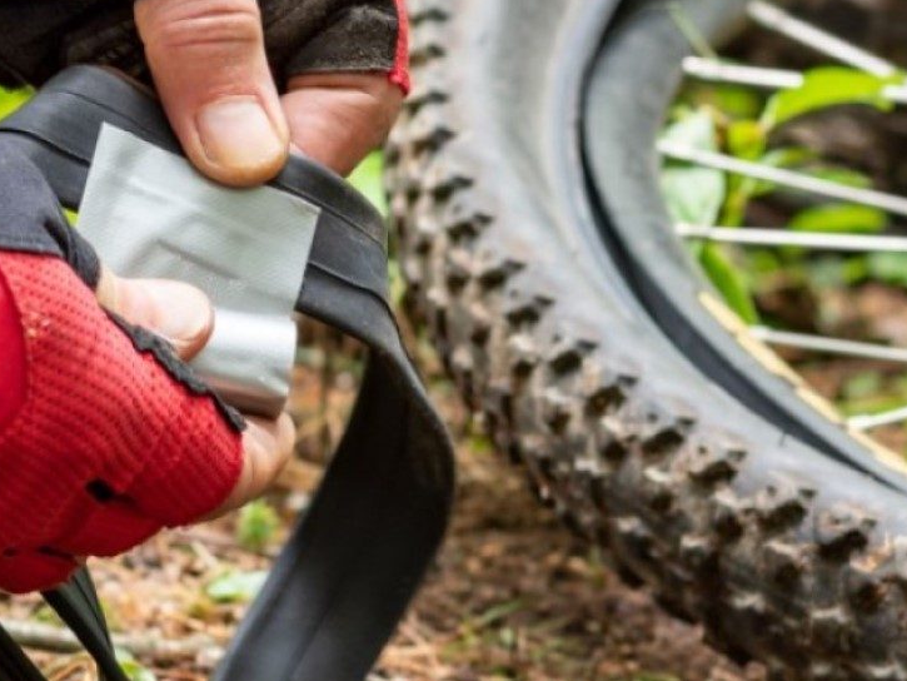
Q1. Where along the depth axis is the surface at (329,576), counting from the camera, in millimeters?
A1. 575 mm.

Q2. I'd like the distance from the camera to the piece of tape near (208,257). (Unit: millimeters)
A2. 504 mm.

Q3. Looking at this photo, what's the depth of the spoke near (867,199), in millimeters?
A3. 781 mm.

